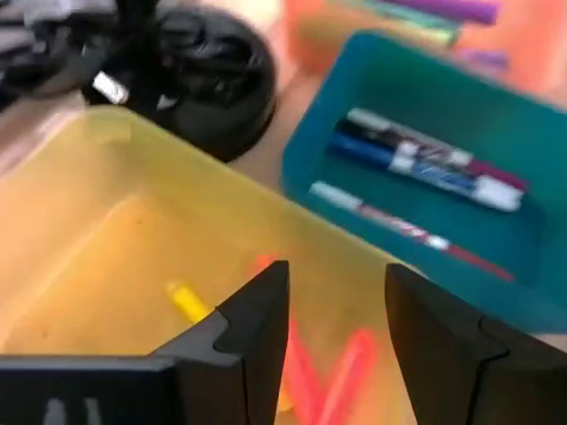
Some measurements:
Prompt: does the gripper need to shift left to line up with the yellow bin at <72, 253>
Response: Yes

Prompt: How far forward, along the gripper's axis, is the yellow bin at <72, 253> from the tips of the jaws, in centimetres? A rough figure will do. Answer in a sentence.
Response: Along the gripper's pointing direction, the yellow bin at <72, 253> lies ahead of the fingertips by 9 cm.

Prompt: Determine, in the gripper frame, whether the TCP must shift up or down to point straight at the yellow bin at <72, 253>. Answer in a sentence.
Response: To aim directly at the yellow bin at <72, 253>, the end effector must shift, in its own frame, down.

